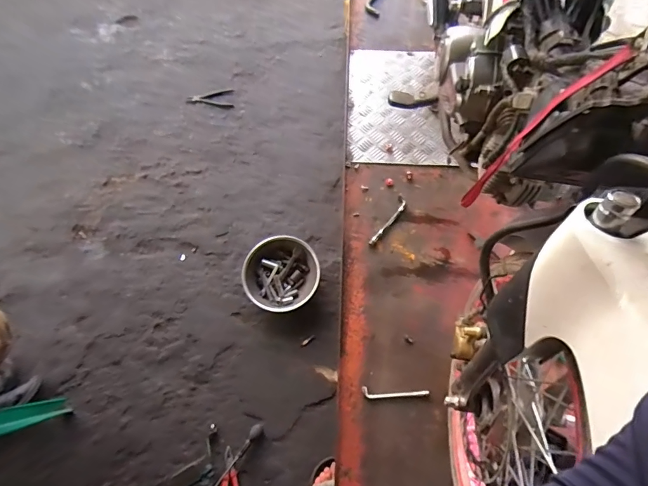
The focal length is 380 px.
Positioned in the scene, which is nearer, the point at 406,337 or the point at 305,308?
the point at 406,337

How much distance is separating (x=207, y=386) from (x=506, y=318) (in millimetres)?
1113

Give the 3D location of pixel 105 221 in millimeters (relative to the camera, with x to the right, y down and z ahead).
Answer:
(-841, -82, 1462)

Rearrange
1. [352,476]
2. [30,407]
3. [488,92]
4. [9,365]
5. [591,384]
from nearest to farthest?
[591,384]
[488,92]
[352,476]
[30,407]
[9,365]

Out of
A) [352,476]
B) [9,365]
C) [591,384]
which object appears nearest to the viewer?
[591,384]

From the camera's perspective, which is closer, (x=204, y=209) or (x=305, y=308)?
(x=305, y=308)

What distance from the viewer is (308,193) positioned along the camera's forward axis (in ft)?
5.046

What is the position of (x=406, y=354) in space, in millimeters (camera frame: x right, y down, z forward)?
(201, 273, 928)

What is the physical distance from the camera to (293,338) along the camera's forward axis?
132.7 centimetres

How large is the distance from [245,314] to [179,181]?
0.637 m

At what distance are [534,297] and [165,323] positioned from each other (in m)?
1.234

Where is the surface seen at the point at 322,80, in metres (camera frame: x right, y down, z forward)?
(-0.009, -0.730, 1.708)

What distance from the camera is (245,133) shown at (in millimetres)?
1617

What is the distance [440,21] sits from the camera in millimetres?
913

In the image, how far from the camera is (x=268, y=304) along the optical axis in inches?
52.90

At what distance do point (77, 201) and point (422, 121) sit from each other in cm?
143.1

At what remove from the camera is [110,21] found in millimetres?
1933

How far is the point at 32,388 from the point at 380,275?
3.722 feet

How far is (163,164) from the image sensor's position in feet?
5.168

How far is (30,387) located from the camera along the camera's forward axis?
3.870 ft

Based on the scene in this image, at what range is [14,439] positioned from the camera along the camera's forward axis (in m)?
1.109

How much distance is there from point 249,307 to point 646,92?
3.933 feet

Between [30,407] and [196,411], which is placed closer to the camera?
[30,407]
